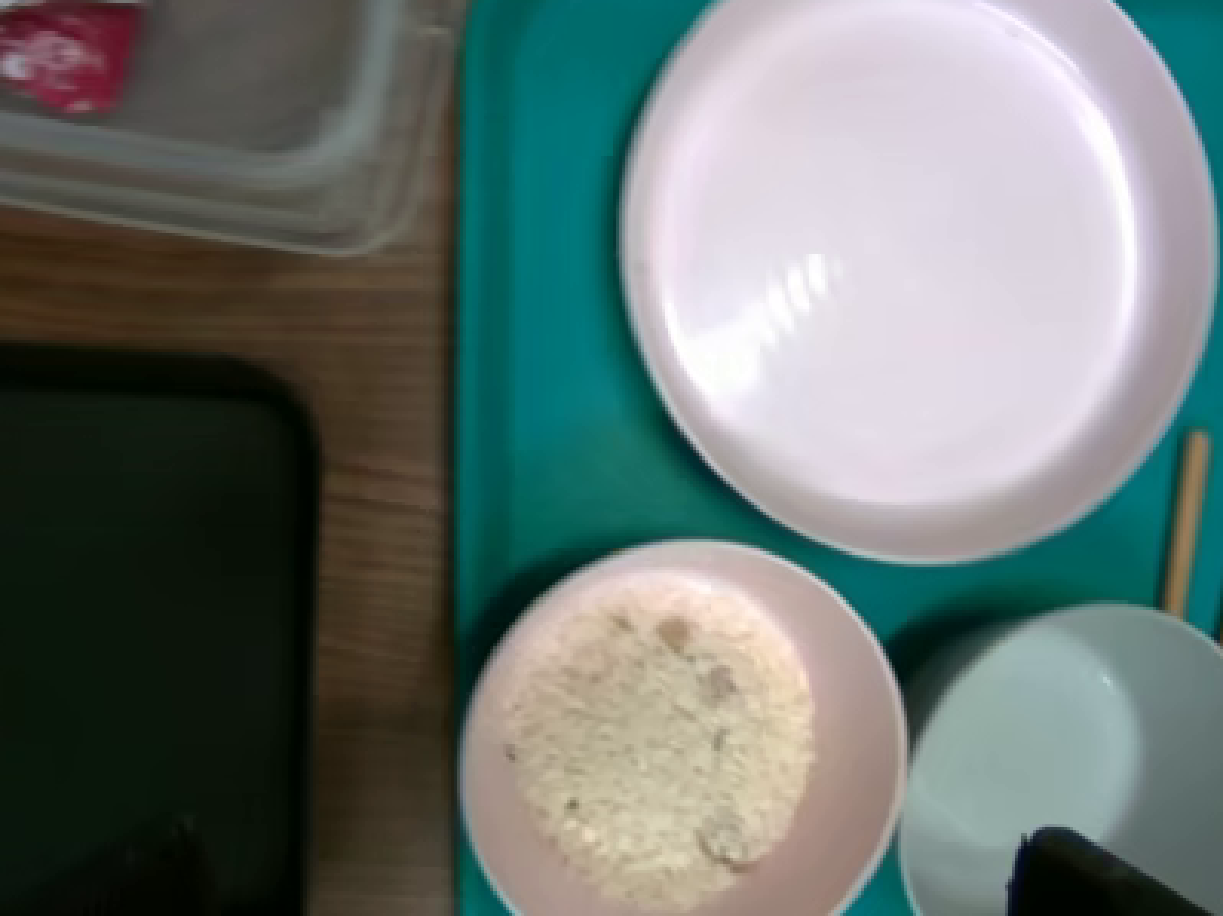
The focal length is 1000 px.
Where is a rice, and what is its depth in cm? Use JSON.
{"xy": [657, 696], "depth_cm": 29.3}
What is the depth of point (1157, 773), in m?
0.32
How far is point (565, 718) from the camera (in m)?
0.29
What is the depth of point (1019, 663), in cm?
32.0
